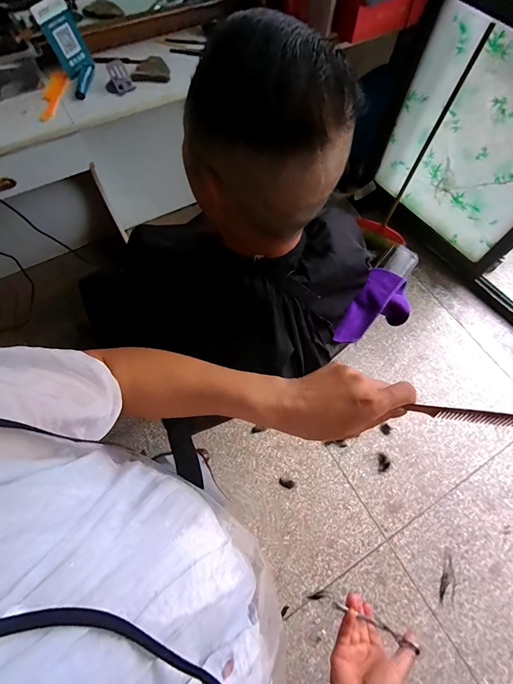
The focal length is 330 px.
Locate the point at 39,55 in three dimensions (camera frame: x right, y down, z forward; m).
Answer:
(-0.640, -0.844, 0.959)

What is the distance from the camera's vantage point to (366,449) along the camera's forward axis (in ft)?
4.33

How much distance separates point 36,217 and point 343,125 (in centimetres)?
126.5

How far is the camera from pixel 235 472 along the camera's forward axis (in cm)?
126.4

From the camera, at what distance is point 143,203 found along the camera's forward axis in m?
1.47

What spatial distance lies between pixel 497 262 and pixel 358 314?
58.50 inches

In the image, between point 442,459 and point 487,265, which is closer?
point 442,459

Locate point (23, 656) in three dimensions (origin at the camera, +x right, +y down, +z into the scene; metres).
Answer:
(-0.096, 0.130, 0.134)

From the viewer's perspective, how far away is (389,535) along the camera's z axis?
3.923 ft

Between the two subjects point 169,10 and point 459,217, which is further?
point 459,217

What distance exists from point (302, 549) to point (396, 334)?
99.5cm

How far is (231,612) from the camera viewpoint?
24.0cm

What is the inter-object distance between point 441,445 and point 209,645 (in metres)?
1.38

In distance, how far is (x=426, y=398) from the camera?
1.42m

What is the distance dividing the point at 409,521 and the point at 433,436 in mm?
347

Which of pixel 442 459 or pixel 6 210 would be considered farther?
pixel 442 459

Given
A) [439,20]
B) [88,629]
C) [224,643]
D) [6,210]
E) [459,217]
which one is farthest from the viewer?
[459,217]

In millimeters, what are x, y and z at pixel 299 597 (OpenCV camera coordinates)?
(147, 873, 1112)

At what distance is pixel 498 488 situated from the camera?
1273 millimetres

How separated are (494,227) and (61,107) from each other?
171.8cm

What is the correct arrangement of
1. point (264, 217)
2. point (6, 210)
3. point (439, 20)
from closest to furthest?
point (264, 217) < point (6, 210) < point (439, 20)

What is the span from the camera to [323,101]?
29.0cm

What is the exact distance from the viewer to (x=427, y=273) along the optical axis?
168.7cm
